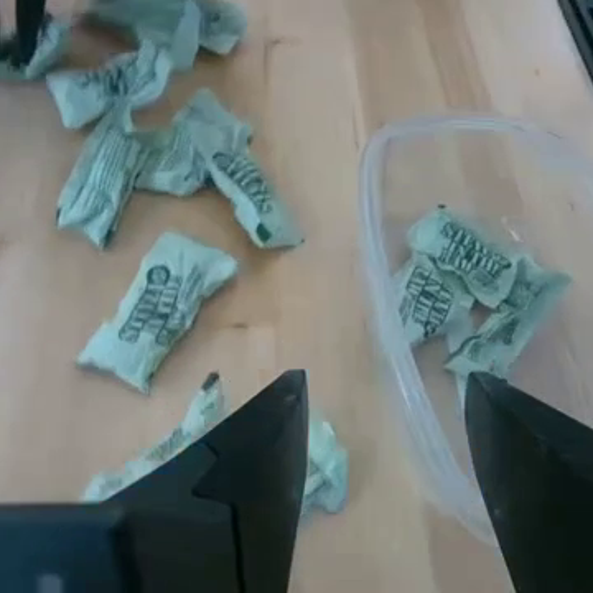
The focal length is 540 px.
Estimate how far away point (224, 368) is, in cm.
18.3
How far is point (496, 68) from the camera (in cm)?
28.9
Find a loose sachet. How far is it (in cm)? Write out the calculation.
Position in the image: (323, 465)
Edges: (323, 509), (330, 426)
Span in the image = √((330 - 323)² + (509 - 426)²) = 83 px
Real span ≈ 2.6 cm
Depth = focal length · real span / span in the image = 540 · 2.6 / 83 = 16.9 cm
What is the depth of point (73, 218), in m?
0.19
